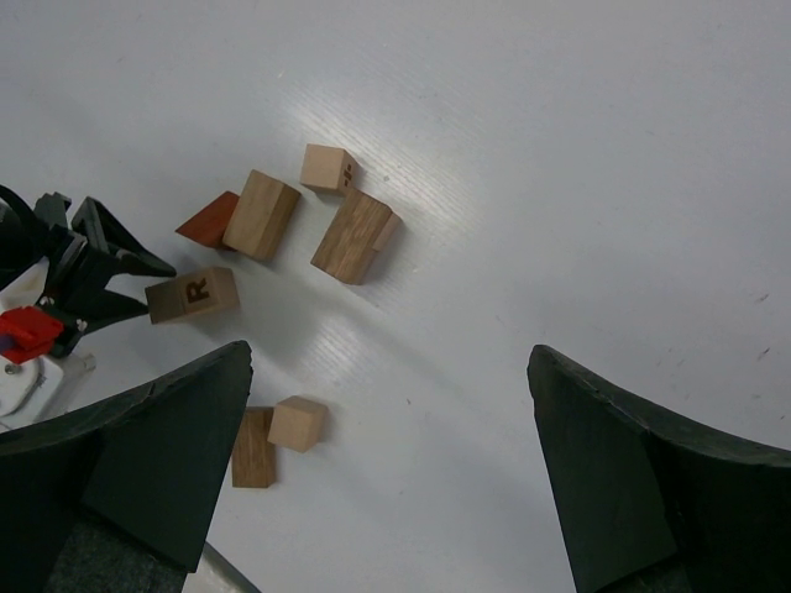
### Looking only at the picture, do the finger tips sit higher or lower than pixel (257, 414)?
higher

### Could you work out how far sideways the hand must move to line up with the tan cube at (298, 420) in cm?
left 7.1 cm

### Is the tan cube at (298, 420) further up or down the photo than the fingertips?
down

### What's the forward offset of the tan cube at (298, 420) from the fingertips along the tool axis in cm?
7.1 cm

